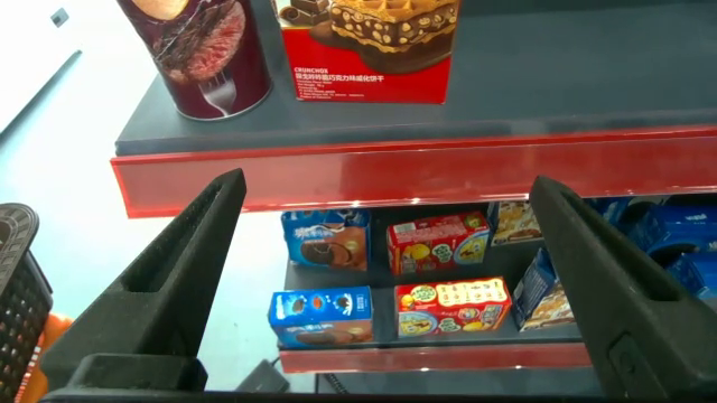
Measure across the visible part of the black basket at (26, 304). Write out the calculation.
True size ~ 12.6 cm
Endpoints: (26, 205), (26, 371)
Size in the image = 371 - 205 = 166 px
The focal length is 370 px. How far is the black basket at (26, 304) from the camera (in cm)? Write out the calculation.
Depth = focal length * true size / size in the image = 370 * 12.6 / 166 = 28.1 cm
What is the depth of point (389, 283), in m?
0.601
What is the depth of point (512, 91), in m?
0.234
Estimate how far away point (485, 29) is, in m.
0.281
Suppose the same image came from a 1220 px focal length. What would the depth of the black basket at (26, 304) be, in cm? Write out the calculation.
Depth = focal length * true size / size in the image = 1220 * 12.6 / 166 = 92.6 cm
